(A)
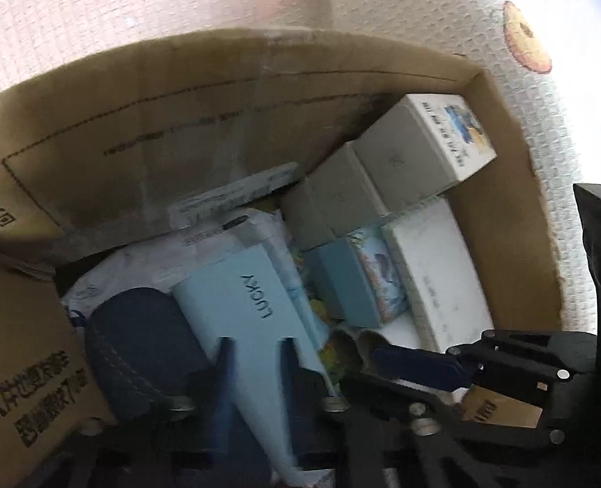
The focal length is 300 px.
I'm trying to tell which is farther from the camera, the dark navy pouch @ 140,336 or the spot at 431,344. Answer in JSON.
{"result": "spot at 431,344"}

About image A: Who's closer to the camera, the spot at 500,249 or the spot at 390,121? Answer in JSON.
{"result": "spot at 390,121"}

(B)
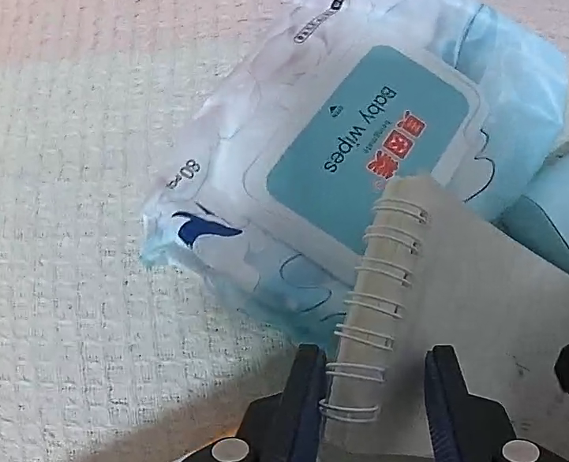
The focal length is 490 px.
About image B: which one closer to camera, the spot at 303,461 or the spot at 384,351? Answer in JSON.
{"result": "spot at 303,461"}

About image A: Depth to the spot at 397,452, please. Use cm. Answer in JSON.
{"result_cm": 6}

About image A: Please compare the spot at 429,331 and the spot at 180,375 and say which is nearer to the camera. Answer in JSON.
{"result": "spot at 180,375"}

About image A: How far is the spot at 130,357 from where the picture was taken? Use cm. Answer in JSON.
{"result_cm": 13}

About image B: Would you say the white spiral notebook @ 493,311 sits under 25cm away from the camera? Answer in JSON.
{"result": true}

